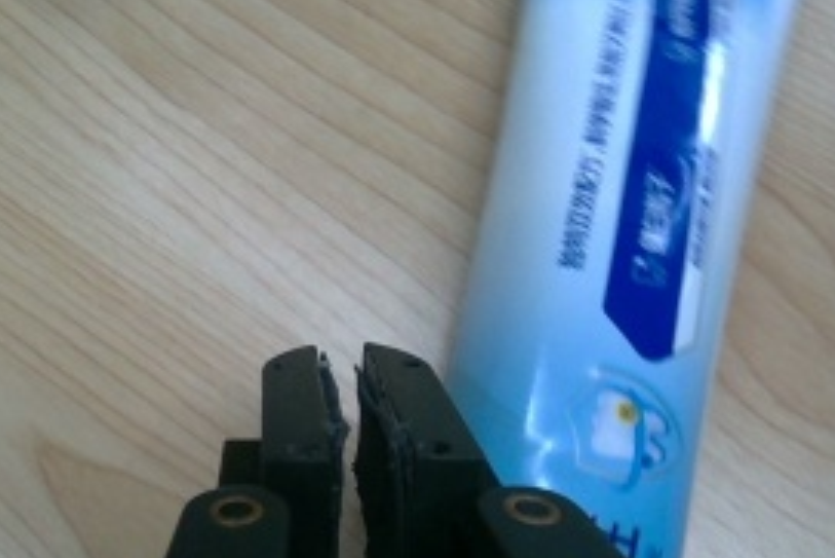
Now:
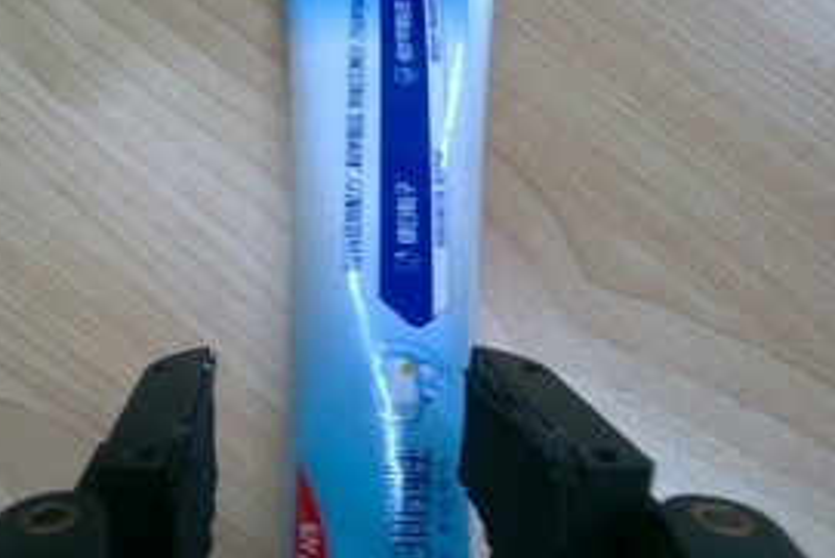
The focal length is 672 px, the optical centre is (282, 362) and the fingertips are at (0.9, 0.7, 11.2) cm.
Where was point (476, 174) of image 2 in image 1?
[747, 188]
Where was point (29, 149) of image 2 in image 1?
[137, 161]
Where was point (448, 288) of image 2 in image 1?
[696, 321]
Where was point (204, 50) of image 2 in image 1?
[346, 47]
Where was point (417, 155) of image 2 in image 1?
[681, 148]
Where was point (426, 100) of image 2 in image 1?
[701, 86]
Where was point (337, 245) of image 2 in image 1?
[557, 232]
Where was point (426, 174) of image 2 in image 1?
[690, 172]
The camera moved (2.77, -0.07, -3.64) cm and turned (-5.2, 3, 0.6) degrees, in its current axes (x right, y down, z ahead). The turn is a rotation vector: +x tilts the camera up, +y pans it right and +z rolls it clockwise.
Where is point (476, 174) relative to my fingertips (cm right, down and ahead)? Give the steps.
In image 1: (747, 188)
Lens distortion: small
Without the rotation = (747, 188) rotated by (5.2, -3, -0.6) degrees = (707, 124)
Shift in x = 707 - 476 = 231 px
Pixels from centre = 707 - 282 = 425 px
Depth = (focal length * move right - pixels from centre * move ahead) / shift = (672 * 2.77 - 425 * (-3.64)) / 231 = (1861.44 - (-1547)) / 231 = 3408.44 / 231 = 14.8 cm
Right of the camera = (x - centre x) * depth / focal length = (476 - 282) * 14.8 / 672 = 4.3 cm
Down from the camera = (y - centre y) * depth / focal length = (174 - 362) * 14.8 / 672 = -4.1 cm
Offset = (right, down, depth) - fingertips = (4.3, -4.1, 14.8) - (0.9, 0.7, 11.2) = (3.4, -4.8, 3.6) cm
Between the fingers? no
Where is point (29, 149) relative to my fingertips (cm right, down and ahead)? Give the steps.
In image 1: (137, 161)
Lens distortion: small
Without the rotation = (137, 161) rotated by (5.2, -3, -0.6) degrees = (92, 91)
Shift in x = 92 - 29 = 63 px
Pixels from centre = 92 - 282 = -190 px
Depth = (focal length * move right - pixels from centre * move ahead) / shift = (672 * 2.77 - (-190) * (-3.64)) / 63 = (1861.44 - 691.6) / 63 = 1169.84 / 63 = 18.6 cm
Right of the camera = (x - centre x) * depth / focal length = (29 - 282) * 18.6 / 672 = -7.0 cm
Down from the camera = (y - centre y) * depth / focal length = (149 - 362) * 18.6 / 672 = -5.9 cm
Offset = (right, down, depth) - fingertips = (-7.0, -5.9, 18.6) - (0.9, 0.7, 11.2) = (-7.9, -6.6, 7.4) cm
Between the fingers? no
